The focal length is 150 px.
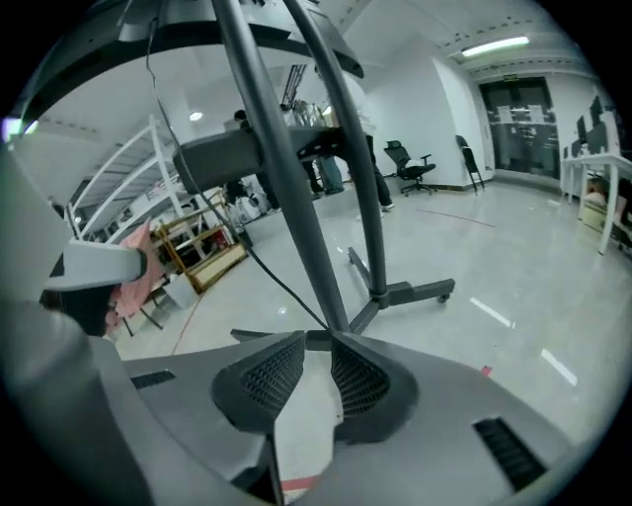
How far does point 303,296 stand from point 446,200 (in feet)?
7.332

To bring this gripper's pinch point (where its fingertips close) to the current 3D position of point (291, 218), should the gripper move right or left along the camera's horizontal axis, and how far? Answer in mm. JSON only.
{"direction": "left", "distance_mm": 30}

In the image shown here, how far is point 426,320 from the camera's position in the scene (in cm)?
45.3

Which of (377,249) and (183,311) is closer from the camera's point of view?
(377,249)

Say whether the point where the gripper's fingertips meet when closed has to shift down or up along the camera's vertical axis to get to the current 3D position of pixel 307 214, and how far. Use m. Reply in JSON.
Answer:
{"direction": "up", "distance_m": 0.116}

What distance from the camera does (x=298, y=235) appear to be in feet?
0.768

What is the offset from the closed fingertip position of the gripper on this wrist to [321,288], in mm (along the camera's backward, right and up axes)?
(-170, 17, -4)

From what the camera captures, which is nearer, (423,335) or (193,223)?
(423,335)

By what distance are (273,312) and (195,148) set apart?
2.439 feet

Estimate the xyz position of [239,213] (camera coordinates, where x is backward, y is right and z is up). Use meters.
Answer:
(-2.134, -1.203, 0.688)

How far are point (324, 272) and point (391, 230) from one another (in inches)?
46.34

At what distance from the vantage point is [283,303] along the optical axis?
0.778 m

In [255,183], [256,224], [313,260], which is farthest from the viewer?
[255,183]

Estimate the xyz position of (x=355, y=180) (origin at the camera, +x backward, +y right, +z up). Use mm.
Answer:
(-307, 89, 174)

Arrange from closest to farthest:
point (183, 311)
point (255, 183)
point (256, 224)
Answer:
point (183, 311) → point (256, 224) → point (255, 183)

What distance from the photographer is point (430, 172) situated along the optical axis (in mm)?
2123

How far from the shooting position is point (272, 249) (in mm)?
1641

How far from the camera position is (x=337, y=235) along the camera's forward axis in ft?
4.741

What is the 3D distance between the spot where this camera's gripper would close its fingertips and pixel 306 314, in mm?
602

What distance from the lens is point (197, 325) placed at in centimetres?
77.8

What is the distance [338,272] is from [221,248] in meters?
1.623

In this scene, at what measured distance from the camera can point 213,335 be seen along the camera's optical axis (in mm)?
675

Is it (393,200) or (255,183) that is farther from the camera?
(255,183)

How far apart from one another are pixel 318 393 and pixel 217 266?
4.657 ft

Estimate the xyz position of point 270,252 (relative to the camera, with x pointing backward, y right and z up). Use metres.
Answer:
(-1.567, -0.499, 0.057)

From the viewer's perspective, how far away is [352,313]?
602 millimetres

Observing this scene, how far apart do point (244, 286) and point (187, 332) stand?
0.528 m
